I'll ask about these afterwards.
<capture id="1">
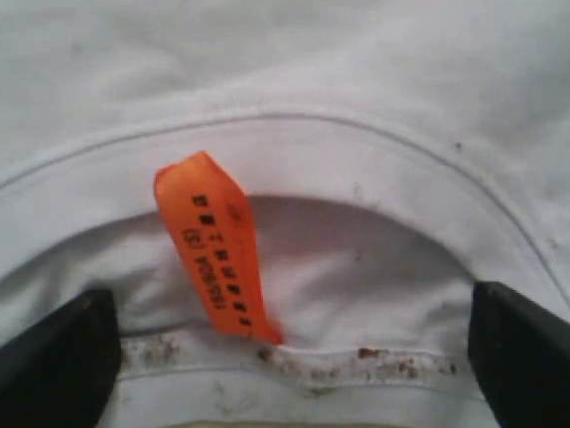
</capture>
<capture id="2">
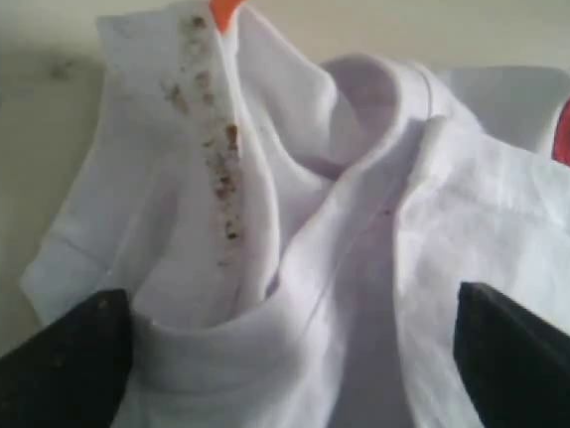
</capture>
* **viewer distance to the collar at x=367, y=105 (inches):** 5.8
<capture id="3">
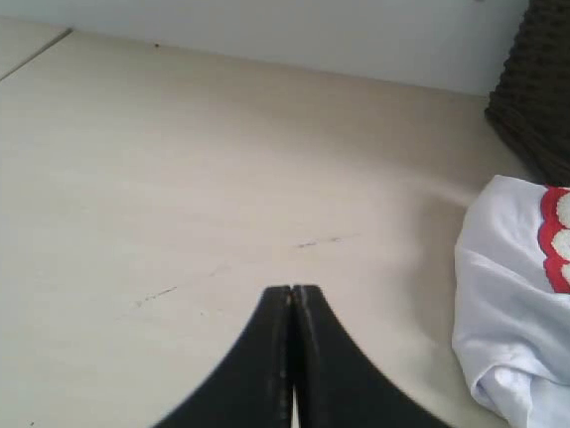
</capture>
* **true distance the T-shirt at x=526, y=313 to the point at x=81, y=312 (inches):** 11.1
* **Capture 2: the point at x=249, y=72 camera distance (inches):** 5.3
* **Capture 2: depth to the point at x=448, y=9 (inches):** 8.5
